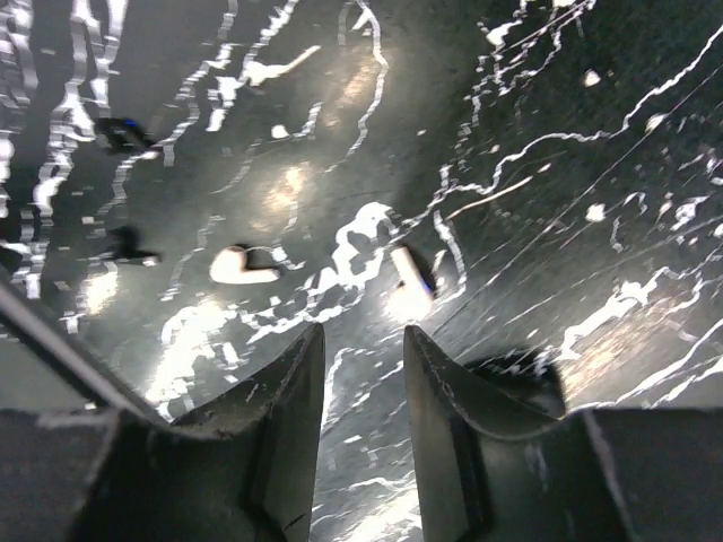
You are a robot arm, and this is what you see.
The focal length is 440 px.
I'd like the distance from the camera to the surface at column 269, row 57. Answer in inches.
Close to 7.4 in.
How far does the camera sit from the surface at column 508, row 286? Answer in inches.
About 7.5 in from the camera.
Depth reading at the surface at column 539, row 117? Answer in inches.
Roughly 6.5 in from the viewpoint.
